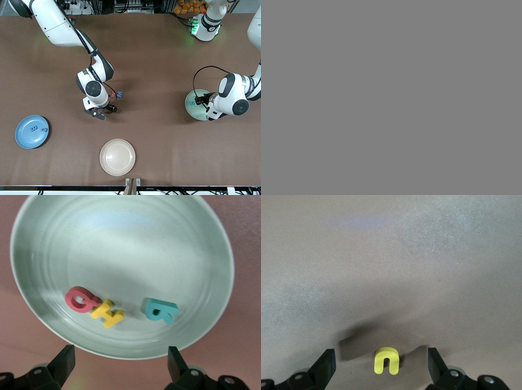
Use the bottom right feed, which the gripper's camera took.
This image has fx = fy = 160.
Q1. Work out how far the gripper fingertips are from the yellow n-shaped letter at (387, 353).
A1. Approx. 0.7 inches

